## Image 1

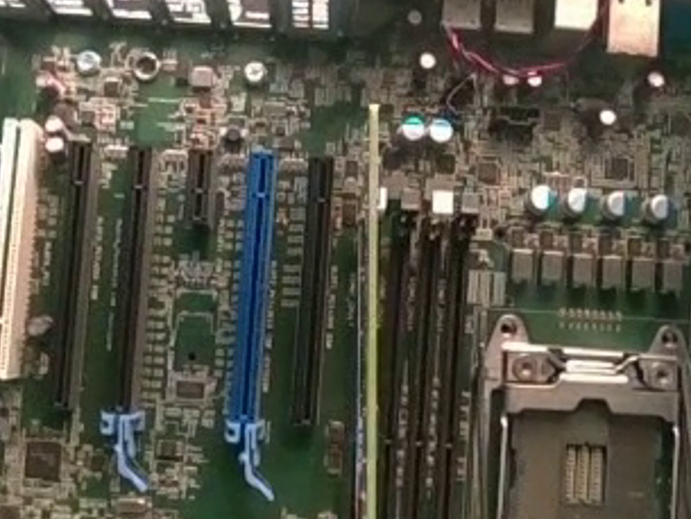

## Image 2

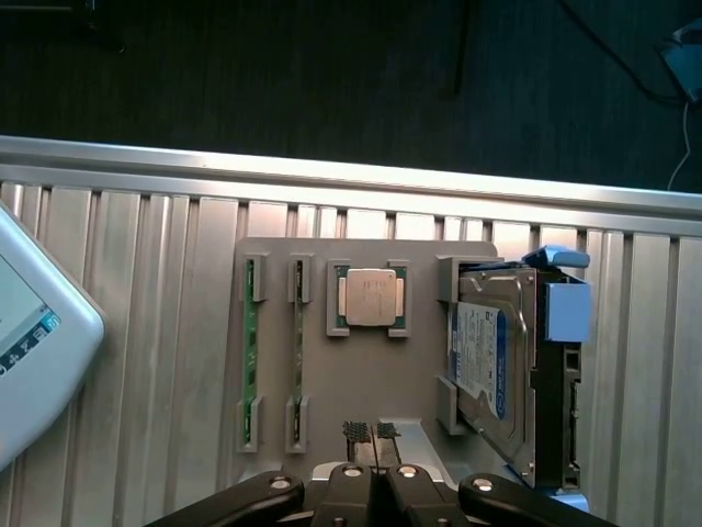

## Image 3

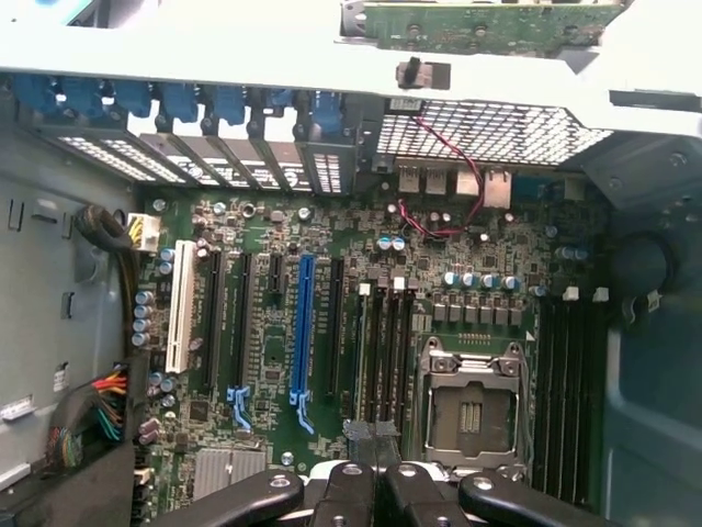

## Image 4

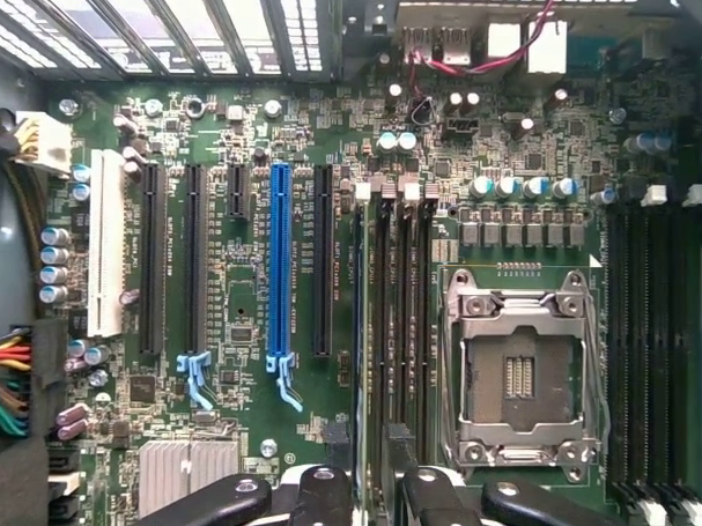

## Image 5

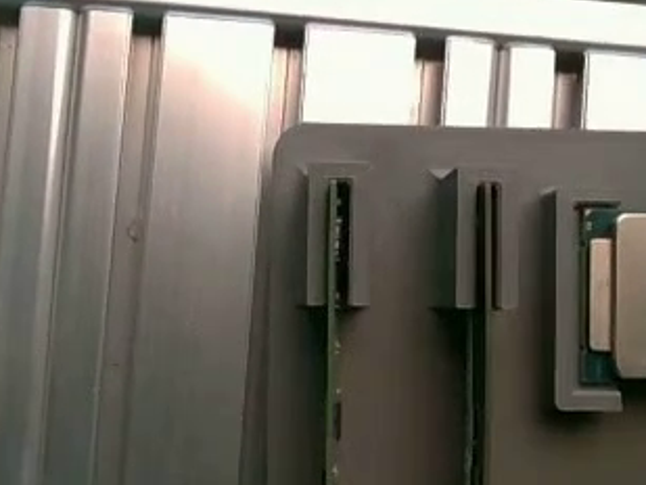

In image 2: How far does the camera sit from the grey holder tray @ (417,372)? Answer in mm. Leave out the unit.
345

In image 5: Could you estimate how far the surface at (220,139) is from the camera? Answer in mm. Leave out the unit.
233

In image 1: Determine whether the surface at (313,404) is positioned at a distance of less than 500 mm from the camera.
yes

